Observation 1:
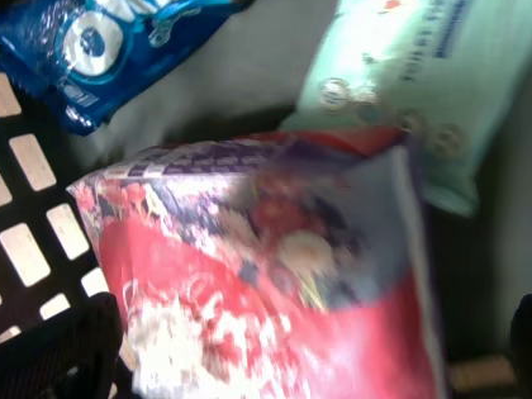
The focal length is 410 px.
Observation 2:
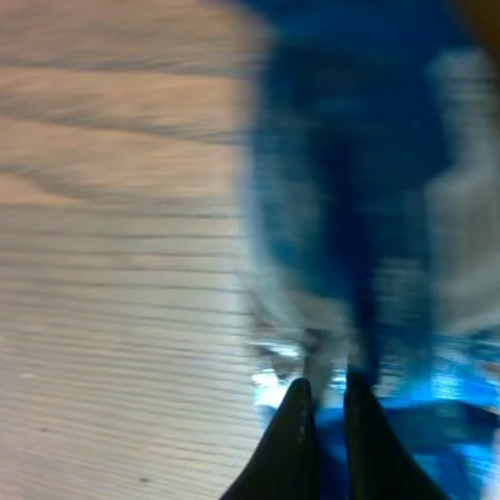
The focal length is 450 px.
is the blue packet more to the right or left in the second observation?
right
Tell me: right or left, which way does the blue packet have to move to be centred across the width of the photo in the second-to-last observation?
right
